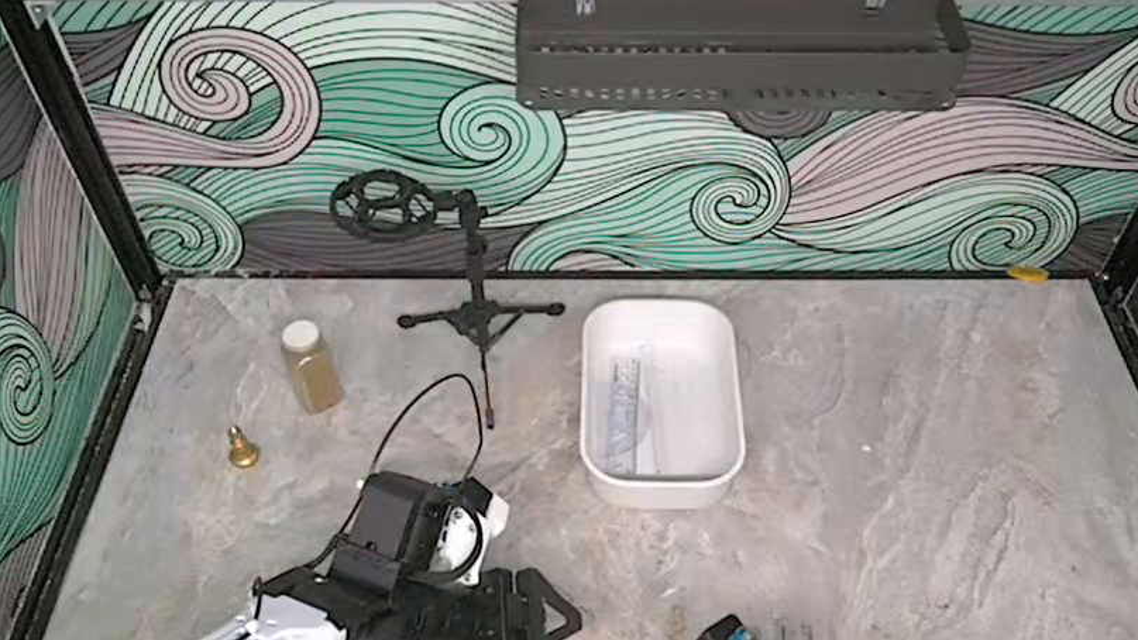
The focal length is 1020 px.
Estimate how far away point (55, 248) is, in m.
1.09
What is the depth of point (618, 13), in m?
0.97
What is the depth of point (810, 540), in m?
1.00
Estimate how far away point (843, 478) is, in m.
1.06
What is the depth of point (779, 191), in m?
1.20
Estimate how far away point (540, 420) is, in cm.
110.5
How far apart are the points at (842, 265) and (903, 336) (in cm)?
13.5
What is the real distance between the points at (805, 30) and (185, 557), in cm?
78.6
